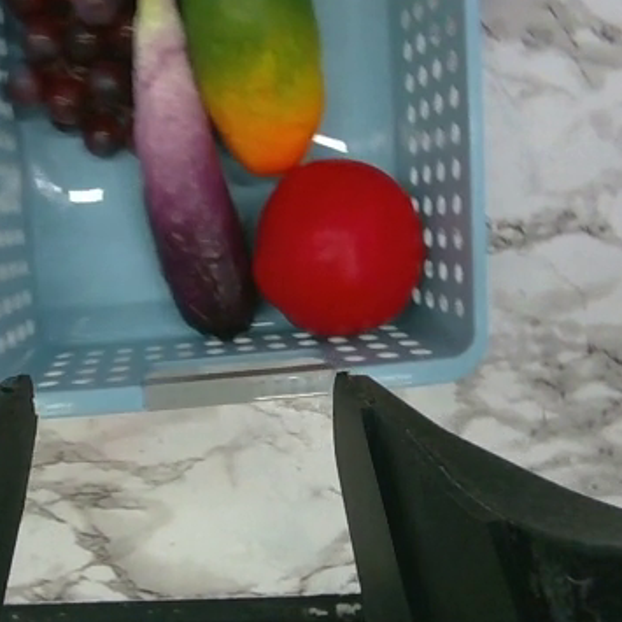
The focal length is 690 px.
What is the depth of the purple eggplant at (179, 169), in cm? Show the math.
Actual size ≈ 15.0 cm
Endpoints: (135, 16), (228, 339)
Size in the image = √((228 - 135)² + (339 - 16)²) = 336 px
Depth = focal length × actual size / size in the image = 690 × 15.0 / 336 = 30.8 cm
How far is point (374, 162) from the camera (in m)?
0.357
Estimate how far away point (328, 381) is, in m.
0.287
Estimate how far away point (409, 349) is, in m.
0.306
